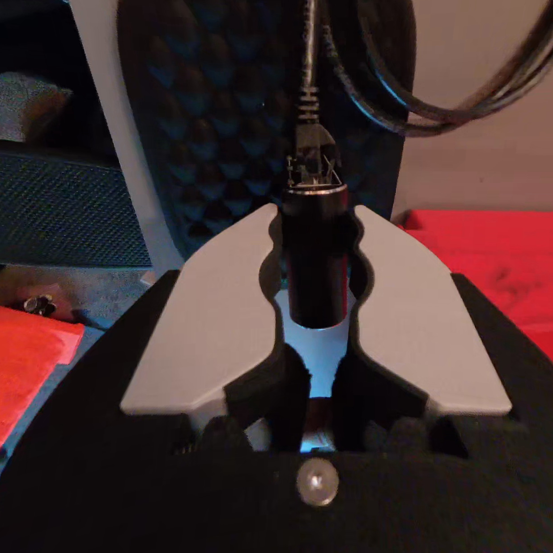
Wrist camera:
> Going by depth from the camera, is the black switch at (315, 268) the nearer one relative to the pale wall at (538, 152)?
Yes.
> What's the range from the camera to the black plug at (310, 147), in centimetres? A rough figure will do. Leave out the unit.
11
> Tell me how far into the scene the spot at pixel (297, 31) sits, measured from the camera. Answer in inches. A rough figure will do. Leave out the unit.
5
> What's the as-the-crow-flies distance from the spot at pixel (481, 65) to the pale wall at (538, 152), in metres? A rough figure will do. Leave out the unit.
0.07
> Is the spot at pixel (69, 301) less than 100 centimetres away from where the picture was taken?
No.
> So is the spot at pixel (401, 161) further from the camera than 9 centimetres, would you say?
Yes.
